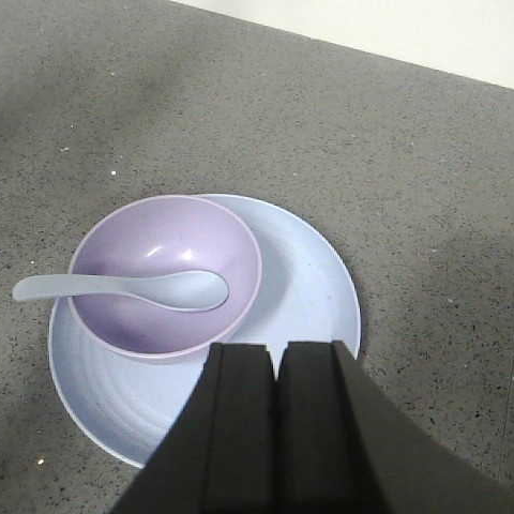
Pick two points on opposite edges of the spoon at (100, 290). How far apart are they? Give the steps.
Real size ≈ 14.5 cm
Opposite edges: (13, 290), (227, 290)
Apparent size = 227 - 13 = 214 px
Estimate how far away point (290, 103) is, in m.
0.560
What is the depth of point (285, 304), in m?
0.411
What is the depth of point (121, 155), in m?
0.506
